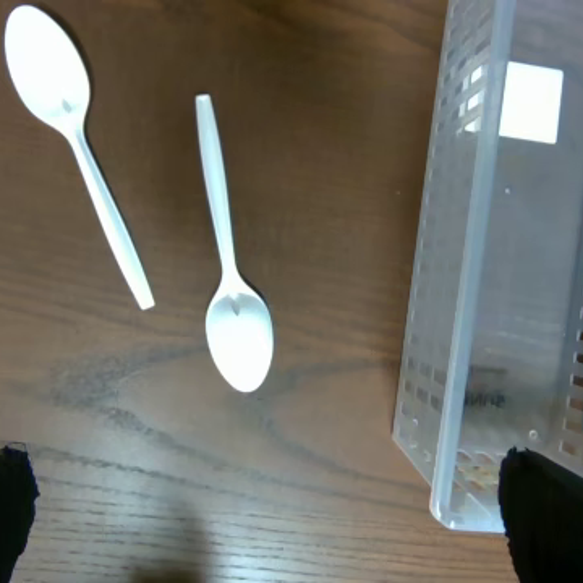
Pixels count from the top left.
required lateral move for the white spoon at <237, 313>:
left
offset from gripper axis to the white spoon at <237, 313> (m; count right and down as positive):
[-0.014, 0.071]
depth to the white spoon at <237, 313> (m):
0.301
